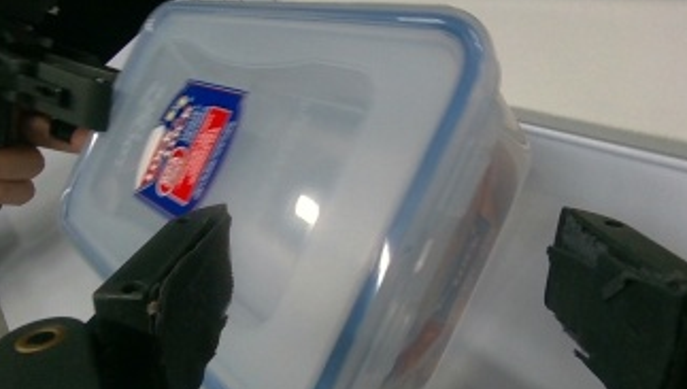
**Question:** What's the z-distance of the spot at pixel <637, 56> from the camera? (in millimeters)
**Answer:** around 188 millimeters

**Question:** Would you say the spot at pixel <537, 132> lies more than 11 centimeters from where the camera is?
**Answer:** yes

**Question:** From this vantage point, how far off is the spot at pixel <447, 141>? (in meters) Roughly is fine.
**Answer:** around 0.12 meters

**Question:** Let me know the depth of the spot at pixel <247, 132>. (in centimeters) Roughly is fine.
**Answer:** around 17 centimeters

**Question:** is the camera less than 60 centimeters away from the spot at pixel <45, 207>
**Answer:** yes

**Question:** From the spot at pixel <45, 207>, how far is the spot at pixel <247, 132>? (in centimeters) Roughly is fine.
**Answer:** around 29 centimeters

